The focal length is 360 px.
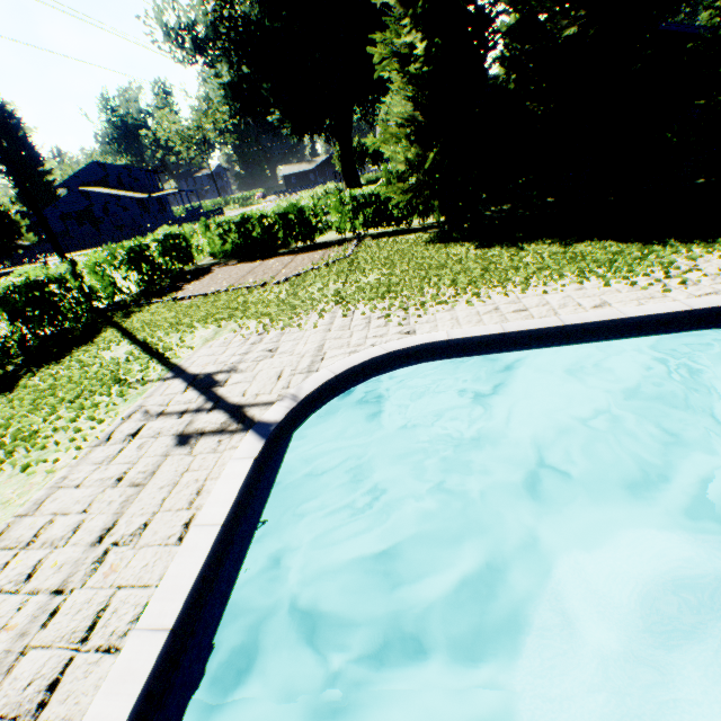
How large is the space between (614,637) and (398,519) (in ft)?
10.5

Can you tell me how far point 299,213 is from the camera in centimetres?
1495

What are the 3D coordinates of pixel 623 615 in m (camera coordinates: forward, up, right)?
(4.47, -3.16, 3.26)

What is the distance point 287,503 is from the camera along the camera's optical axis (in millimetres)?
4773

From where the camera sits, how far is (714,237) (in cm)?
732

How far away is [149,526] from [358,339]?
3.99 metres

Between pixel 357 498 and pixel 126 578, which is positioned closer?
pixel 126 578

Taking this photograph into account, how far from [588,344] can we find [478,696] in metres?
4.83

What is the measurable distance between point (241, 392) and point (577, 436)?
18.8ft

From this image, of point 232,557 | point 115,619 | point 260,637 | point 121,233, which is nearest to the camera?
point 115,619

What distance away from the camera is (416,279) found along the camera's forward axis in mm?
8711

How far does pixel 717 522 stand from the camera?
5.14 m

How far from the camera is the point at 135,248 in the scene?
1262 centimetres

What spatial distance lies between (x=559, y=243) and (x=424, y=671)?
9.02m

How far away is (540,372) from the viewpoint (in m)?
5.81

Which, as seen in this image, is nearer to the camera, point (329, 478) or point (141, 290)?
point (329, 478)

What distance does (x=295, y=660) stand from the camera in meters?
4.51

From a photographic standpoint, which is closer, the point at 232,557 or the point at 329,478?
the point at 232,557

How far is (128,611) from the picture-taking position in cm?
275

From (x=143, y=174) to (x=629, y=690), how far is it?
222ft

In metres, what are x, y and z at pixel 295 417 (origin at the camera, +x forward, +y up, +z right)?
(4.90, -0.77, -0.88)

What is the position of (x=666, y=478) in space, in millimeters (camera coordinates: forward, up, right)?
(5895, -1925, 5001)

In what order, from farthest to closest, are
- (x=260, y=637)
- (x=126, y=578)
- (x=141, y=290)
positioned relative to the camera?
1. (x=141, y=290)
2. (x=260, y=637)
3. (x=126, y=578)
